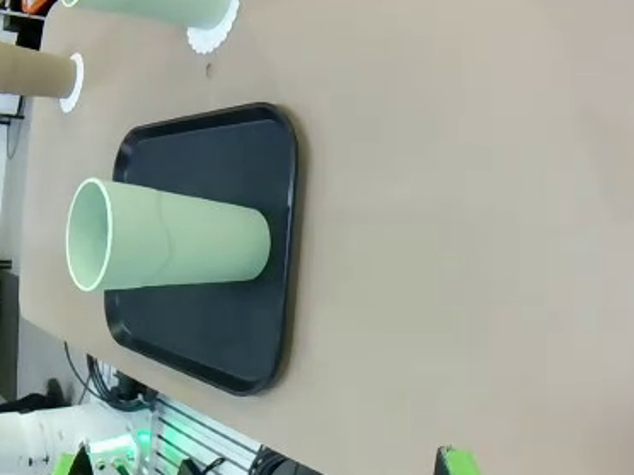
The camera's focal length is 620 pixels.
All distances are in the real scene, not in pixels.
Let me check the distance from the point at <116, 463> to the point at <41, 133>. It comes to 0.589m.
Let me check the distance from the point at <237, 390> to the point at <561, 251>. It comes to 0.311m.
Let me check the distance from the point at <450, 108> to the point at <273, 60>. It comes to 0.205m.
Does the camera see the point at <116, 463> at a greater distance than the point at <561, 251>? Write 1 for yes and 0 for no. 1
